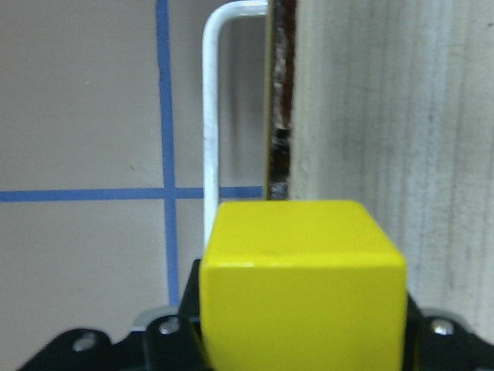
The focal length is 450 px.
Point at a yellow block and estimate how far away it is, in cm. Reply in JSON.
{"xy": [303, 291], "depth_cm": 11.3}
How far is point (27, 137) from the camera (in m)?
0.392
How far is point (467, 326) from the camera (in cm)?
11.4
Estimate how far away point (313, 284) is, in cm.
11.3
